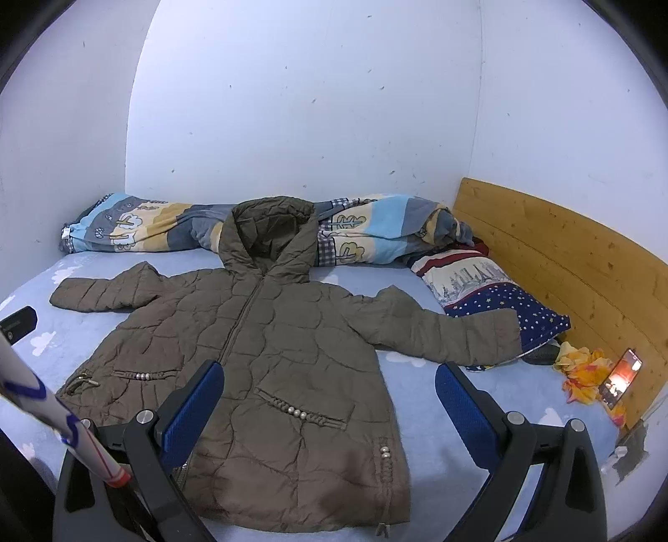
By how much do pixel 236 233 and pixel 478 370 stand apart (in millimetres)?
707

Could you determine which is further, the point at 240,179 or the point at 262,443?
the point at 240,179

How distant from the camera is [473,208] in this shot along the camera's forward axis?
3.594 ft

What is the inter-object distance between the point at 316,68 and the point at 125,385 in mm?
1352

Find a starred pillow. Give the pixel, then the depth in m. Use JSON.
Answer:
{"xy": [493, 292], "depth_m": 0.648}

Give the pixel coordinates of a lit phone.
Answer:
(622,375)

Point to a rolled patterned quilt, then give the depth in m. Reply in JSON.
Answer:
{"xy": [375, 233], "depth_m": 0.849}

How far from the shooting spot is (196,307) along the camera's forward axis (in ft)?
1.554

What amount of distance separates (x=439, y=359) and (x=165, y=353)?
0.528 metres

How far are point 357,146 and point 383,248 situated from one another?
23.82 inches

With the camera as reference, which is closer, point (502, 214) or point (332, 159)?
point (502, 214)

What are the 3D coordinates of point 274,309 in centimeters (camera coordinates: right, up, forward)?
(-11.8, -5.0, 54.2)

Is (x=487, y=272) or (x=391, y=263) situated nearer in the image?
(x=487, y=272)

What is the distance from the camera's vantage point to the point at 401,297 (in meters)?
0.586

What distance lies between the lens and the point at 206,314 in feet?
1.527

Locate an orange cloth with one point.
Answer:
[580, 367]

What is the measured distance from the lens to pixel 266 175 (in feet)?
3.774

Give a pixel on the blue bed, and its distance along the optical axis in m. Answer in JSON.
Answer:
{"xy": [515, 386], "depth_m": 0.429}

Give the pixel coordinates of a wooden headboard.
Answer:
[563,259]

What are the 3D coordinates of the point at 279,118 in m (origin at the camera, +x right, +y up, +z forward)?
(-0.232, 0.796, 1.009)

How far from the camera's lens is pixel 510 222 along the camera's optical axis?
845 mm

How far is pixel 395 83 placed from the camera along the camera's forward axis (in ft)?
3.050

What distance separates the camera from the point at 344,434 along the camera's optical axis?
12.05 inches
